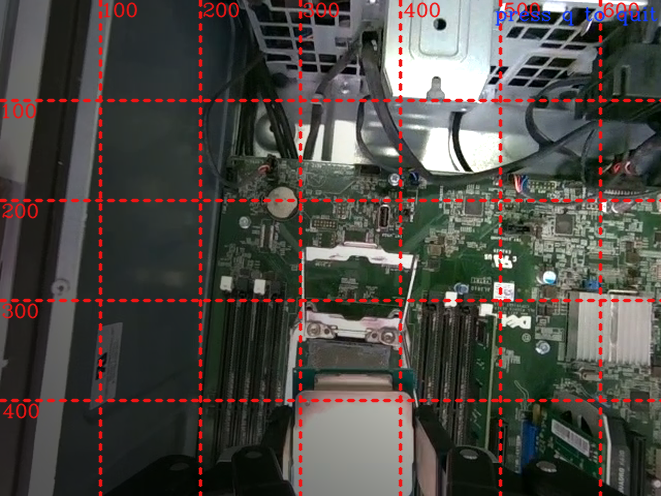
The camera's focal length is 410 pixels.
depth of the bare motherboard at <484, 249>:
260 mm
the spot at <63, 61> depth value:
120 mm
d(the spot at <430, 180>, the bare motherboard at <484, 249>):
58 mm
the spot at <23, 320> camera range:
115 mm
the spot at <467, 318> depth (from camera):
252 mm
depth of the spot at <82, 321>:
137 mm
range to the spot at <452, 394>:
252 mm
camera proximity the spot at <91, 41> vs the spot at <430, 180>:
the spot at <91, 41>
